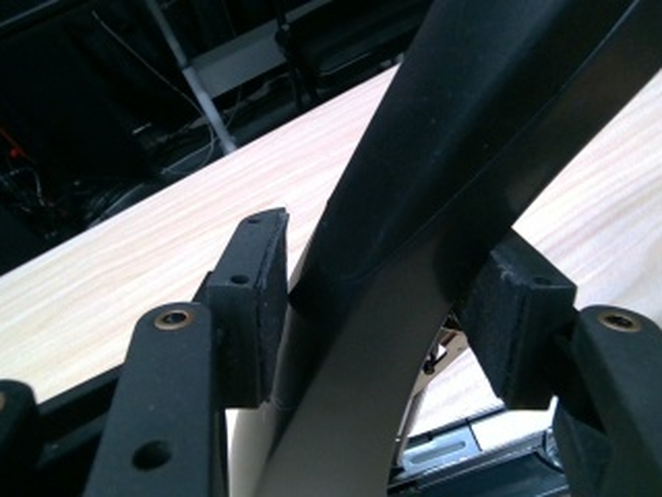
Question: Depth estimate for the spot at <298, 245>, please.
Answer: 33.6 cm

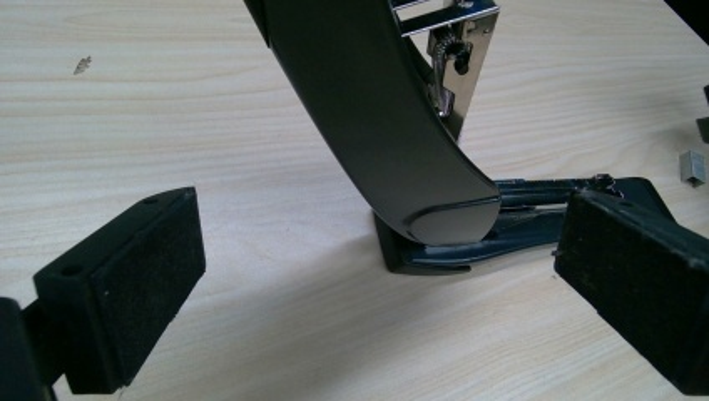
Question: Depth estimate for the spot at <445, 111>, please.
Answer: 10.4 cm

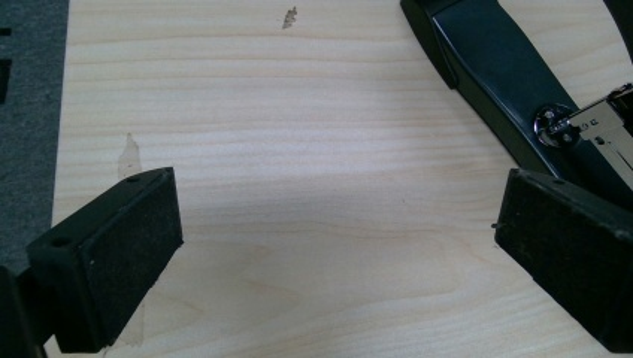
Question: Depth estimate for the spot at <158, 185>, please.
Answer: 8.2 cm

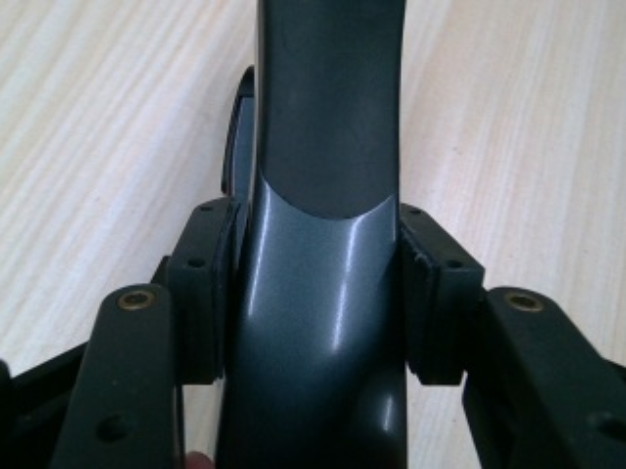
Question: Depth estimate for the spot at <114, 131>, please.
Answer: 17.3 cm

